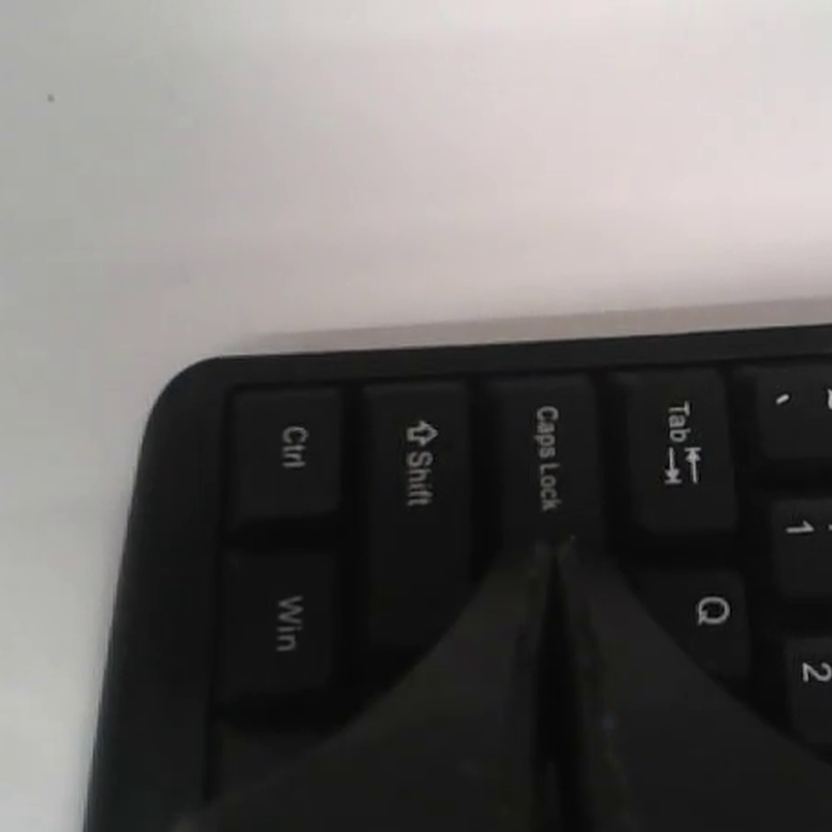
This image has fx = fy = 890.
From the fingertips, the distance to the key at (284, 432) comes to 5.0 centimeters.
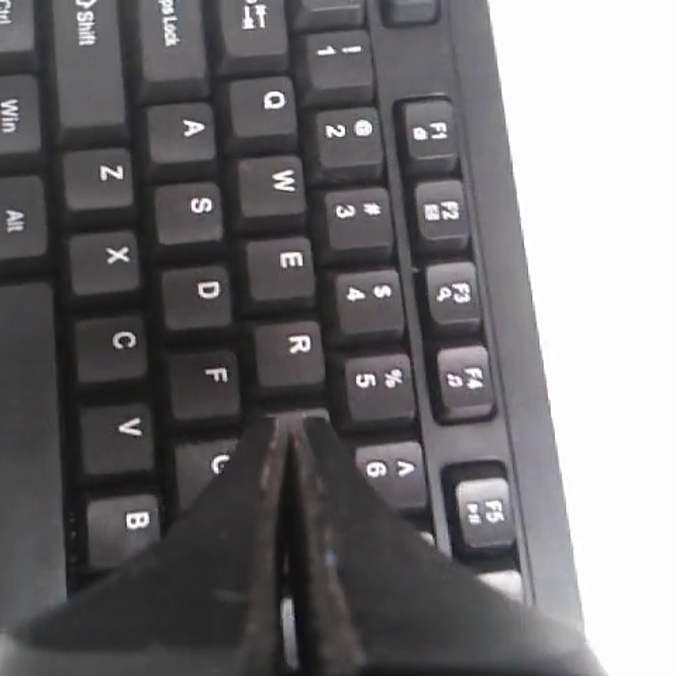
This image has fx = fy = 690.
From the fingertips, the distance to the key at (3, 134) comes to 10.0 centimeters.
